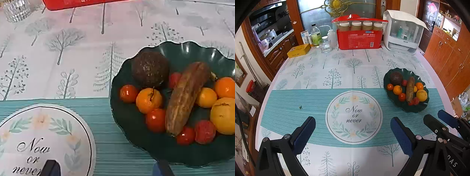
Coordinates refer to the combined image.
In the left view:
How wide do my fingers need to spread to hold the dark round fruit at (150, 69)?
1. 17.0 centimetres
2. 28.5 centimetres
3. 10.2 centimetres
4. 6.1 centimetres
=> 4
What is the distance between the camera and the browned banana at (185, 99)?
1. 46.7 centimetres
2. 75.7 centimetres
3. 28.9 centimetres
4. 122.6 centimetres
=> 3
